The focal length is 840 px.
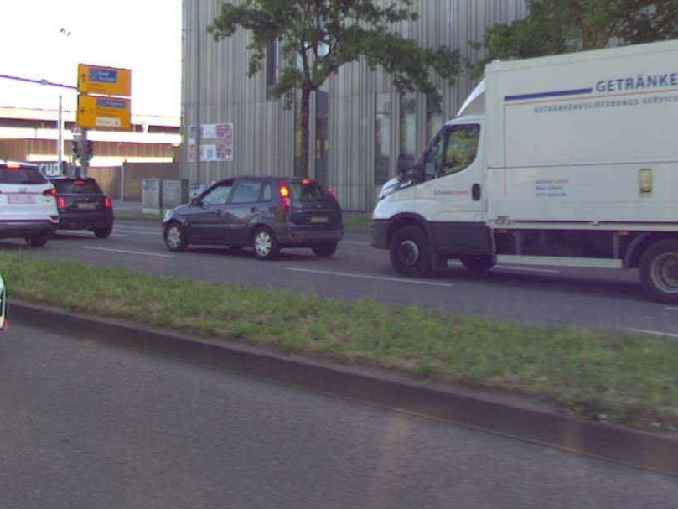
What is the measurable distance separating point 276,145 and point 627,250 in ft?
94.5

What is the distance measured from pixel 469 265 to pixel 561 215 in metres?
3.24

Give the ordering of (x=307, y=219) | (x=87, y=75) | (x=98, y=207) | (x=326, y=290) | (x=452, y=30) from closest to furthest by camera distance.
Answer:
(x=326, y=290)
(x=307, y=219)
(x=98, y=207)
(x=452, y=30)
(x=87, y=75)

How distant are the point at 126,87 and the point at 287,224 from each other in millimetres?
24215

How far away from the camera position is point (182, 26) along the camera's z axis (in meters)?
41.9

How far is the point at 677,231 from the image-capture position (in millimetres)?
9156

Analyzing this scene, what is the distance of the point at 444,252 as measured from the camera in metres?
11.5

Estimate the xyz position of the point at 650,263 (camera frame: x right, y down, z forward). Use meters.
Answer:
(3.52, 0.10, 9.42)

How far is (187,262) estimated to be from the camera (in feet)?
48.1

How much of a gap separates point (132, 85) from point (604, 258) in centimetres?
3144

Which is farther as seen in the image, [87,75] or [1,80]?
[87,75]

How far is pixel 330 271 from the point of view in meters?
13.3

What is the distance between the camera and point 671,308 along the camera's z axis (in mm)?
9226

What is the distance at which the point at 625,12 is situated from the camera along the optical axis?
18919 mm

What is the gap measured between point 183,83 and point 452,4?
16614mm

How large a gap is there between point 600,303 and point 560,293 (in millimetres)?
835

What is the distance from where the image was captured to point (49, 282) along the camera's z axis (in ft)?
32.2

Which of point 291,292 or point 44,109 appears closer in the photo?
point 291,292

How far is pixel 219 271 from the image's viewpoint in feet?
43.1

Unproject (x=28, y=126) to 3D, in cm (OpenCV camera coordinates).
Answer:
(-2703, -1093, 7277)

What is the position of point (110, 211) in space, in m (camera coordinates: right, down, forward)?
(-5.38, -0.99, 19.86)

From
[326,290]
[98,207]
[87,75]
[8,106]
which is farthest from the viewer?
[8,106]

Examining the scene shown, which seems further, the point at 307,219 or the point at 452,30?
the point at 452,30
